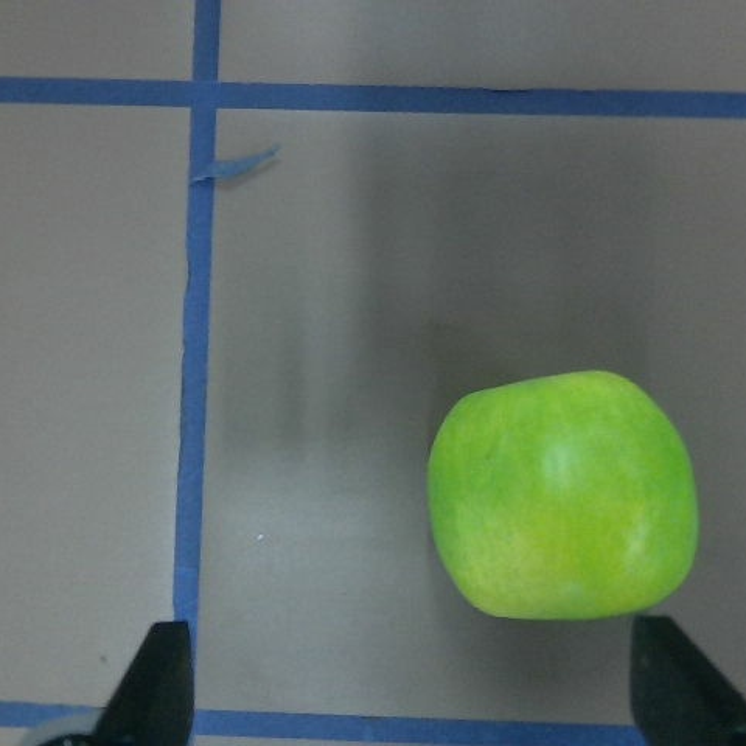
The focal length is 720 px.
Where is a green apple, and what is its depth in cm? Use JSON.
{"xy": [566, 493], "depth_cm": 19.7}
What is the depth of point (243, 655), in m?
0.276
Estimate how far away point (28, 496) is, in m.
0.276
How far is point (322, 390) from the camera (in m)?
0.273
